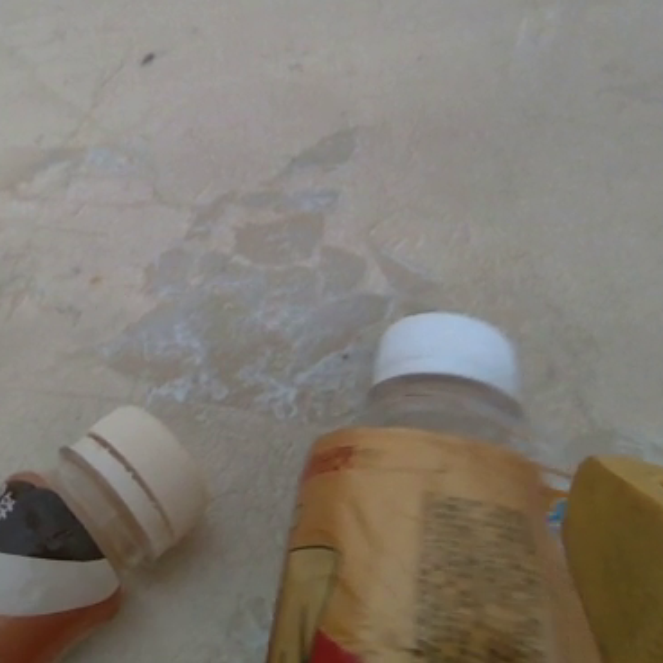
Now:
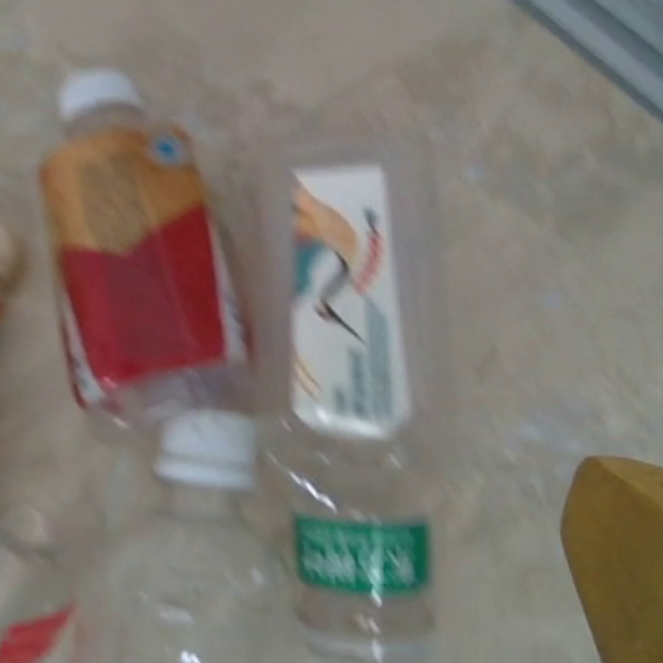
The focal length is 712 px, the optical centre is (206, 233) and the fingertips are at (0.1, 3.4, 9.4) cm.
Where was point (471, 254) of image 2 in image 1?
out of view
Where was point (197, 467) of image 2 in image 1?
out of view
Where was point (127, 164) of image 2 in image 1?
[527, 548]
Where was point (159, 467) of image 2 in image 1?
out of view
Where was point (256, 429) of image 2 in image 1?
out of view
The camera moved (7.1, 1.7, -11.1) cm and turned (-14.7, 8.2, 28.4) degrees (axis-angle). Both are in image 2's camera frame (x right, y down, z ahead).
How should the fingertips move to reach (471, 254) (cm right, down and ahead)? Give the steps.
Same point in image 1: out of view, so can't triangulate
Estimated depth: about 26.0 cm
Right of the camera = (x - centre x) * depth / focal length = (471 - 206) * 26.0 / 712 = 9.7 cm
Down from the camera = (y - centre y) * depth / focal length = (254 - 233) * 26.0 / 712 = 0.8 cm
From the fingertips = (right, down, depth) - fingertips = (9.7, 0.8, 26.0) - (0.1, 3.4, 9.4) = (9.6, -2.6, 16.6) cm
Between the fingers? no
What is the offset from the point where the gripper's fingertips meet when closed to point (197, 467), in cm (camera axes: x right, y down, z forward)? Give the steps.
Same point in image 1: out of view, so can't triangulate
Estimated depth: about 21.2 cm
Right of the camera = (x - centre x) * depth / focal length = (197 - 206) * 21.2 / 712 = -0.3 cm
Down from the camera = (y - centre y) * depth / focal length = (467 - 233) * 21.2 / 712 = 7.0 cm
From the fingertips = (right, down, depth) - fingertips = (-0.3, 7.0, 21.2) - (0.1, 3.4, 9.4) = (-0.4, 3.6, 11.8) cm
Between the fingers? no
